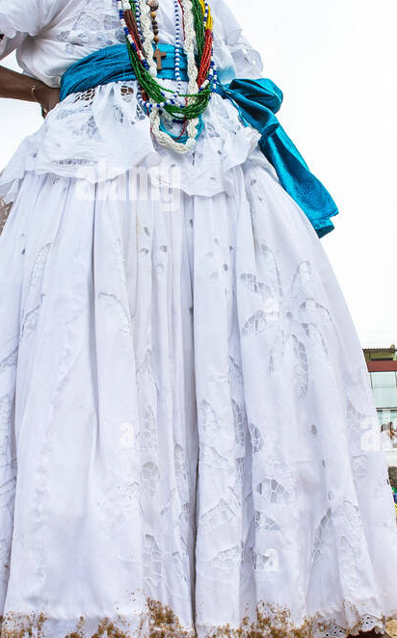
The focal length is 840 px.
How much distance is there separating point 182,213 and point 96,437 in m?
0.69

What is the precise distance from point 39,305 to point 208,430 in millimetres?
530

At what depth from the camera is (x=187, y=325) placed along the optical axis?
7.42ft

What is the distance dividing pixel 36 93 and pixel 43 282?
2.56ft

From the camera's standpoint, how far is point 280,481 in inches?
82.7

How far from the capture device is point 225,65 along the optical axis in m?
2.79

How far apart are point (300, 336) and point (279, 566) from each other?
0.58 metres

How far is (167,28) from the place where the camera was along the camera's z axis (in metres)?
2.62

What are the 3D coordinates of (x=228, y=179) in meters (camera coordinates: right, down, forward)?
(0.09, -0.40, 2.42)

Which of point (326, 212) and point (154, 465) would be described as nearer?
point (154, 465)

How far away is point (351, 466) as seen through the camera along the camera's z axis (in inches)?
86.7

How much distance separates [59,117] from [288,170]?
75 centimetres

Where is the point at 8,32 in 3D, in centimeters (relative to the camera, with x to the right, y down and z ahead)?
(-58, -88, 246)

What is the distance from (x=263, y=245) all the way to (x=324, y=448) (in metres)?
0.57

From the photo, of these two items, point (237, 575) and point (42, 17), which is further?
point (42, 17)

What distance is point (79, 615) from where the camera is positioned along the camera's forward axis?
1887 millimetres

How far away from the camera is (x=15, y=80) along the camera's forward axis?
2554mm

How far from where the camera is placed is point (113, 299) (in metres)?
2.10

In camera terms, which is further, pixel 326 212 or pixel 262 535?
pixel 326 212

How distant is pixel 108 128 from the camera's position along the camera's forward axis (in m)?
2.33

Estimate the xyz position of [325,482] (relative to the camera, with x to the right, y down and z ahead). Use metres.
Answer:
(0.31, 0.40, 2.17)
